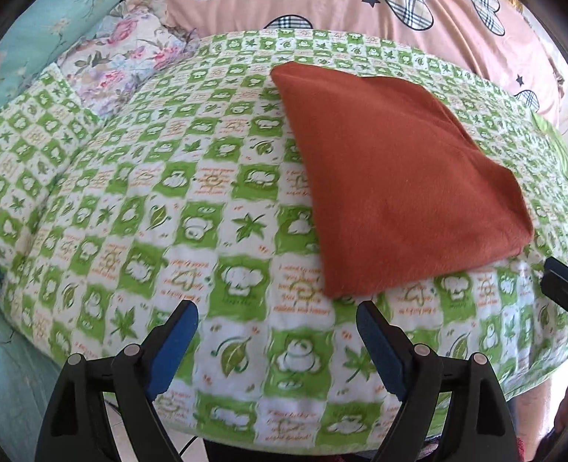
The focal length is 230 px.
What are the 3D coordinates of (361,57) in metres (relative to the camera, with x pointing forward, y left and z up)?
(0.367, -0.171, 0.377)

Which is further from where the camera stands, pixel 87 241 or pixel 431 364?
pixel 87 241

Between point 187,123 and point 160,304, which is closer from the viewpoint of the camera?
point 160,304

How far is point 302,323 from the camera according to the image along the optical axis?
12.6 centimetres

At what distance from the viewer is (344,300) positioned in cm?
13.2

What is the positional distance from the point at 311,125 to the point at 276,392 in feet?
0.642

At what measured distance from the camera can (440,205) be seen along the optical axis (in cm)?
14.1

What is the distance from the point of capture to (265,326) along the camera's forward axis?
12.6 cm

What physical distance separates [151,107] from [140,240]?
0.272m

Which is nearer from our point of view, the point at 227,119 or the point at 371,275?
the point at 371,275

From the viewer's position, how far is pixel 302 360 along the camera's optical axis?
0.380 feet

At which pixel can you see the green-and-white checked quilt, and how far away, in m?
[193,222], 0.171 m

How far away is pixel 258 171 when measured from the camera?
201mm

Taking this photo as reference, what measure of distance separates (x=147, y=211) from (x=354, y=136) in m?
0.190

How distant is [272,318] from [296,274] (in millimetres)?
32

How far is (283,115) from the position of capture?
257mm

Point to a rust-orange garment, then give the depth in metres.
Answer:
(400, 173), 0.152 metres

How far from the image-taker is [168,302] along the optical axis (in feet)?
0.436

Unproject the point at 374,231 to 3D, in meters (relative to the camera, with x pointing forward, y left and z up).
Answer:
(0.132, -0.056, 0.000)
